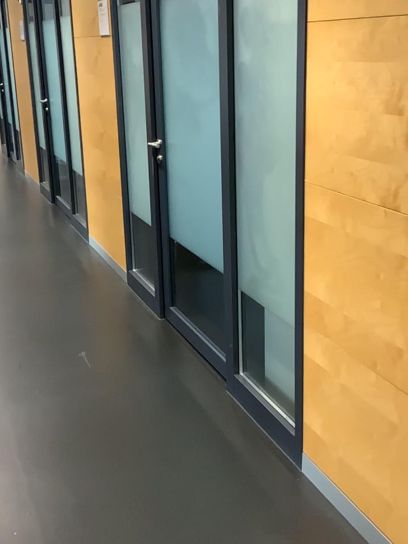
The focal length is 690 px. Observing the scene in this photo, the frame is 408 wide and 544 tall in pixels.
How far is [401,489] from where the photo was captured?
2.02 meters

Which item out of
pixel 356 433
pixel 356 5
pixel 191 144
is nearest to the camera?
pixel 356 5

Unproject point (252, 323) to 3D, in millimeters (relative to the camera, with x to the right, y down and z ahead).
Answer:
(201, 213, 2907)

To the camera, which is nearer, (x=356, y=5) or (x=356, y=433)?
(x=356, y=5)

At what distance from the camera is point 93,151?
4677 millimetres

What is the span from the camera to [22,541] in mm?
2249

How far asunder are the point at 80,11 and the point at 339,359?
321 cm

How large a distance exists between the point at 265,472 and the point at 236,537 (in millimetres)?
350

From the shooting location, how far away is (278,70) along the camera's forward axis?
2755 millimetres

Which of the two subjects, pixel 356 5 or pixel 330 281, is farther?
pixel 330 281

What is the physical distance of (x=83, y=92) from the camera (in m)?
4.61

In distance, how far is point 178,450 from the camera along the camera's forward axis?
271 centimetres

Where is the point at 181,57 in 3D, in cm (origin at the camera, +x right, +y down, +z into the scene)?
(-15, -140, 443)

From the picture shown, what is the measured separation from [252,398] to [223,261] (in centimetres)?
59

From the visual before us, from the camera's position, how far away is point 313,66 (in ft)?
6.92

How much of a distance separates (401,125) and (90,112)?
10.4ft

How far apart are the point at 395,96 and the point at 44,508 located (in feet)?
5.71

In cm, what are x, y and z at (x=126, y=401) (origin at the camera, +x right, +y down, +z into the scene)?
(-34, 56, 306)

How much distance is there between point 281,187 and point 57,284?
236cm

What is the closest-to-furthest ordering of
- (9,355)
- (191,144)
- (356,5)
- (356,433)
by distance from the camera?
(356,5), (356,433), (9,355), (191,144)

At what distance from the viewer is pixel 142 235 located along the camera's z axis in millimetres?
3881

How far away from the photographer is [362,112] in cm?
190

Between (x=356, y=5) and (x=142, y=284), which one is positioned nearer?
(x=356, y=5)
